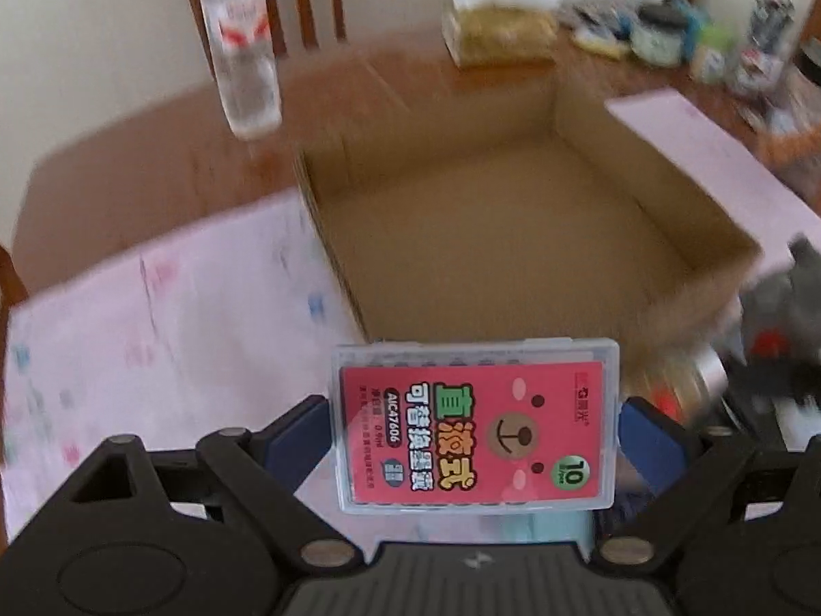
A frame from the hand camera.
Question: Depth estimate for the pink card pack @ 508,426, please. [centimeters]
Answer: about 14 centimeters

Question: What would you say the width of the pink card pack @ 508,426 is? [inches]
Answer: about 2 inches

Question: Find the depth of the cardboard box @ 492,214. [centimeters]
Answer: about 40 centimeters

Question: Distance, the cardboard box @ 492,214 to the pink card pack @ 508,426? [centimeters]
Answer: about 28 centimeters

